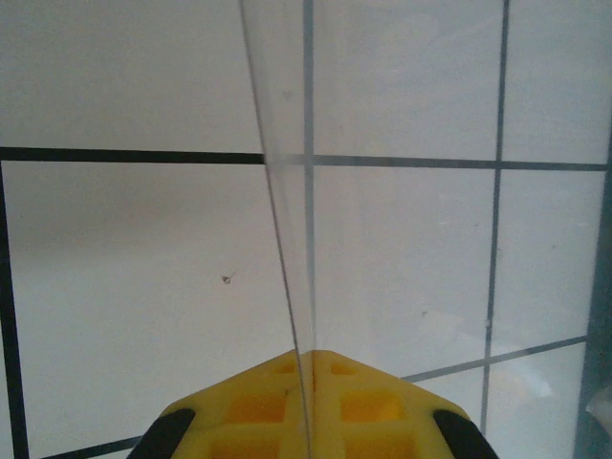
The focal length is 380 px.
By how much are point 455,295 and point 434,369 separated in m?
0.037

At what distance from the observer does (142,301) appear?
12.9 cm

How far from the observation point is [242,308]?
142 millimetres

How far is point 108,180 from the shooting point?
12.1 cm

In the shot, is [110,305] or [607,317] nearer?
[110,305]

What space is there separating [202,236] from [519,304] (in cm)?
16.6

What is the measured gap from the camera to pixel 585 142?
202 mm

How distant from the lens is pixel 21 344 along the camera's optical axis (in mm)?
117

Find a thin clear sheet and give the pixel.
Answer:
(288, 220)

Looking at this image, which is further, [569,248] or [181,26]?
[569,248]

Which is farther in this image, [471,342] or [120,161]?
[471,342]

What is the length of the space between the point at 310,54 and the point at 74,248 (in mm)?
106

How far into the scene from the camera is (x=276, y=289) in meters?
0.146

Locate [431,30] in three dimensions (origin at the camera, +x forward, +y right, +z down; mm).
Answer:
(159, 54, -86)

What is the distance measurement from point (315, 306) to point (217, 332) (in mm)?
39

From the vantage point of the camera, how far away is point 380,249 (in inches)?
6.36

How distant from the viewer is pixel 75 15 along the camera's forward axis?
113mm

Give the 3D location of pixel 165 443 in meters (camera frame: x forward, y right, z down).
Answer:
(0.055, -0.020, 0.031)
